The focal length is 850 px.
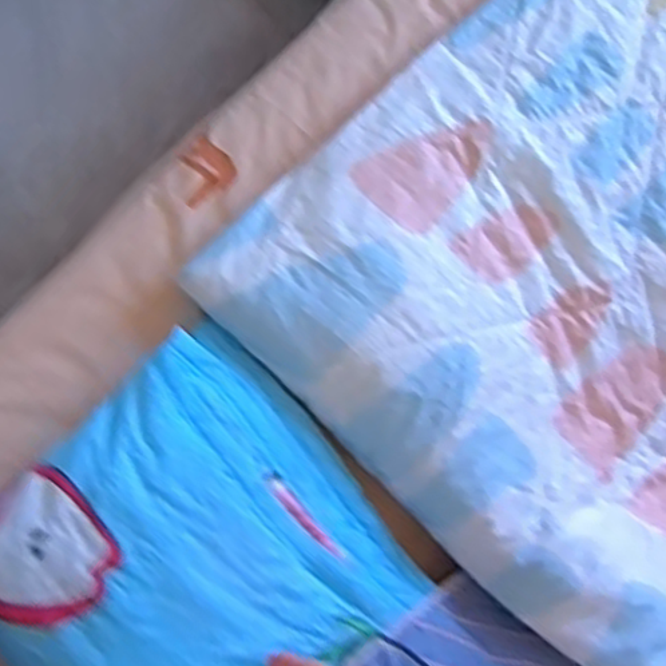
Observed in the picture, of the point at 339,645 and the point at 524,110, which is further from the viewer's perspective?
the point at 524,110

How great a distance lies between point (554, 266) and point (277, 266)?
330 mm

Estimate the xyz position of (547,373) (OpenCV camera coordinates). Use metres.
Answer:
(0.228, 0.039, 0.954)

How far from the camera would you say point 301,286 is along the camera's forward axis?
2.869 ft

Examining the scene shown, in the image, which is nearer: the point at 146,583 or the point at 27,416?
the point at 146,583

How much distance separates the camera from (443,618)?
0.899 metres

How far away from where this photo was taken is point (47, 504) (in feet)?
2.537

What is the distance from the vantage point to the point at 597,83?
3.289ft

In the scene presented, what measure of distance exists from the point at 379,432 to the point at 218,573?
0.697ft

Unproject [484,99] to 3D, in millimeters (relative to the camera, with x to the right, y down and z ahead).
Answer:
(175, -270, 969)

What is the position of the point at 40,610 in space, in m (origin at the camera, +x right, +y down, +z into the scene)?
(-0.260, 0.242, 0.773)

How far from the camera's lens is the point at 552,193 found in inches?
38.88

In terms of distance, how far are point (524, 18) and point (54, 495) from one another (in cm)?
74.3

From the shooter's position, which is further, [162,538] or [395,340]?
[395,340]

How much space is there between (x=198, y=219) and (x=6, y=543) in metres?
0.370

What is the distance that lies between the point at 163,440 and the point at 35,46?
0.899 metres

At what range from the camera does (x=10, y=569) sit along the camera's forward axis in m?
0.766

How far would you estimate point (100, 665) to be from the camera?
778 millimetres

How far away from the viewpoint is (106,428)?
31.60 inches

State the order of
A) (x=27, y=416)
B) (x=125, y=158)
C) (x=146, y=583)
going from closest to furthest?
(x=146, y=583)
(x=27, y=416)
(x=125, y=158)

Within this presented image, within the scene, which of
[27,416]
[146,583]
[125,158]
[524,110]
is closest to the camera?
[146,583]

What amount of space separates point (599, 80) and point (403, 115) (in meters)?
0.251

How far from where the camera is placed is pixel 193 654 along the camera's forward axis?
2.617 ft
